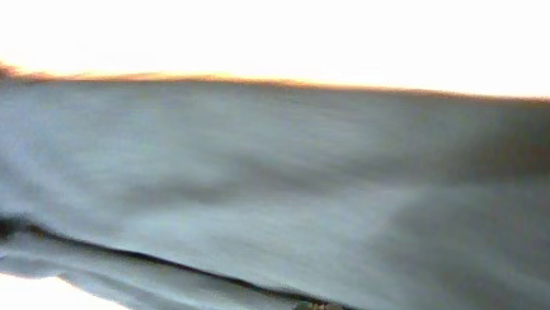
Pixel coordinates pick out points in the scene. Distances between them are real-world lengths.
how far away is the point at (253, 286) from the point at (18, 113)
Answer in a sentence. The direct distance between the point at (18, 113) and the point at (253, 286) works out to 16.9 cm.
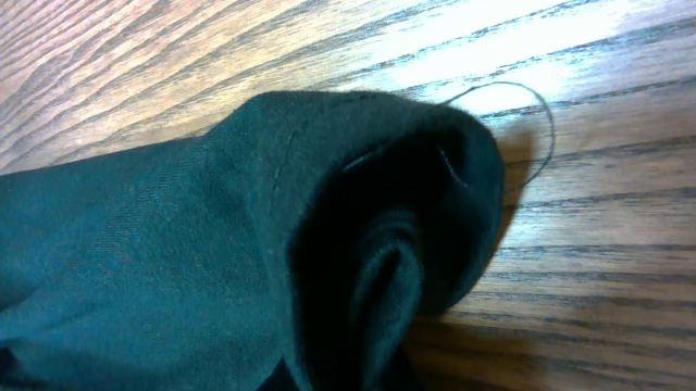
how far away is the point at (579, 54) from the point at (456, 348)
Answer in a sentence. The direct distance between the point at (456, 348) and the point at (579, 54) works out to 7.3 cm.
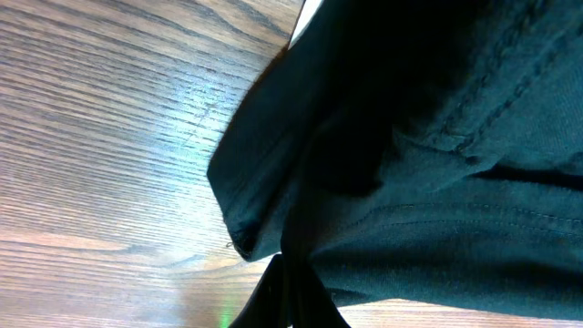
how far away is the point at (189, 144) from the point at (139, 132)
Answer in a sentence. The direct distance between the point at (139, 132) and the point at (189, 144) works out to 2.1 cm.
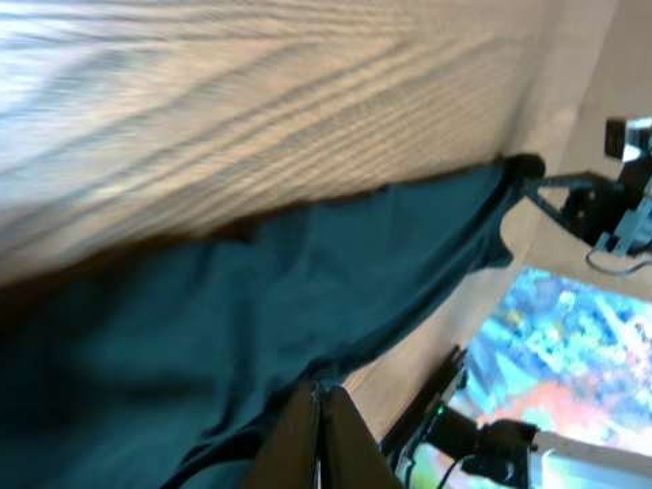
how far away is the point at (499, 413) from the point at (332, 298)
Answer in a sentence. The direct distance between the point at (332, 298) and the point at (499, 413) works out to 111.1 cm.
